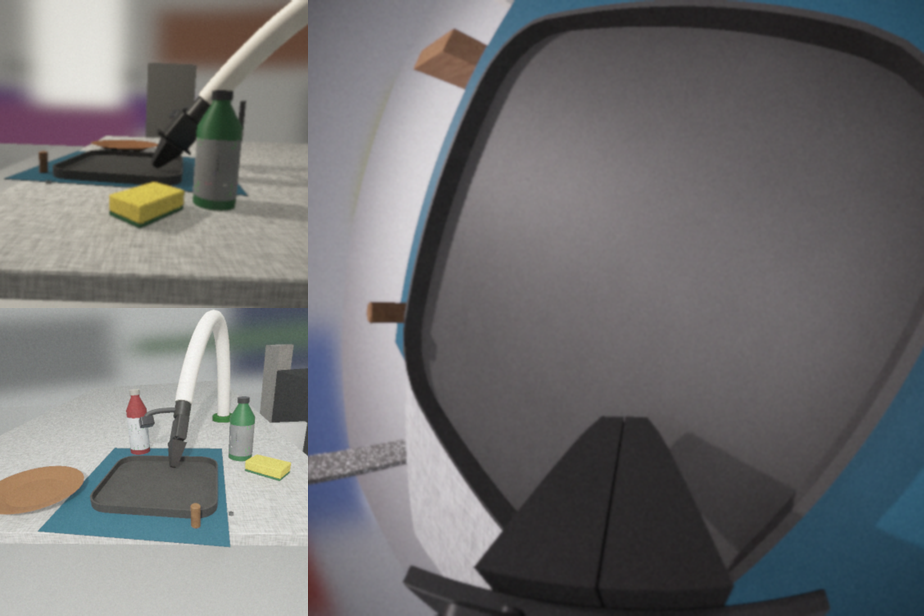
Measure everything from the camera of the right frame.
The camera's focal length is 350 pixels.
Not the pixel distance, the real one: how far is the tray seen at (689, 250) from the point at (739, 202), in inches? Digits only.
0.9
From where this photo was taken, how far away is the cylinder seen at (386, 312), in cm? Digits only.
23.1
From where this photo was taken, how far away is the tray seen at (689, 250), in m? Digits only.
0.112
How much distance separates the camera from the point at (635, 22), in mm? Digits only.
124
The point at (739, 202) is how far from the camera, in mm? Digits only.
102
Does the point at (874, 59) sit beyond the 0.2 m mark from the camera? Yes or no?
No.
